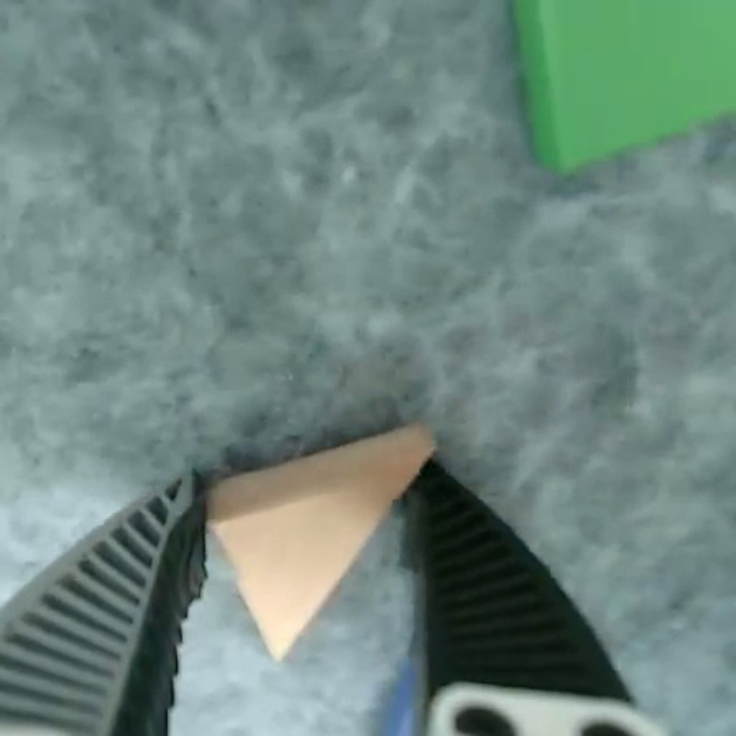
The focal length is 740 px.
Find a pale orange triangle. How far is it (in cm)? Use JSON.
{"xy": [304, 533], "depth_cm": 10.9}
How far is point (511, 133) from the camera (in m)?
0.093
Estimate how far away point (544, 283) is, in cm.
10.3
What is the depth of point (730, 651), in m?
0.140
